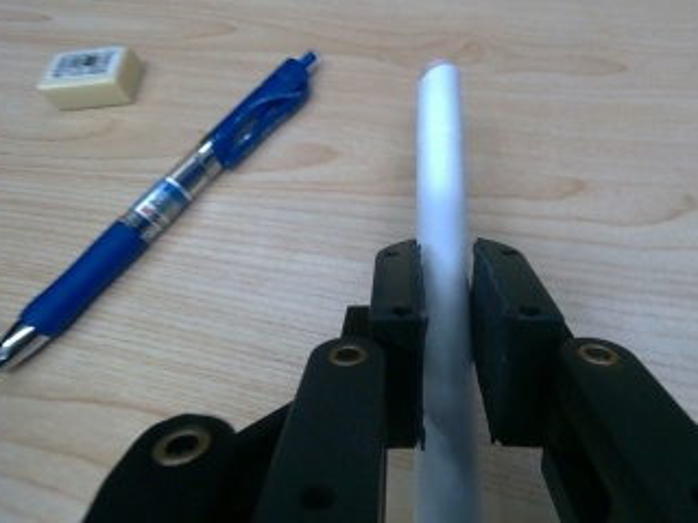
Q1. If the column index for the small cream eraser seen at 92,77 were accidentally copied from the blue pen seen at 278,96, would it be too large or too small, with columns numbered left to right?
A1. too large

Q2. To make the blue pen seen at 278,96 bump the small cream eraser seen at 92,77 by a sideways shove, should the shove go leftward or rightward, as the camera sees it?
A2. leftward

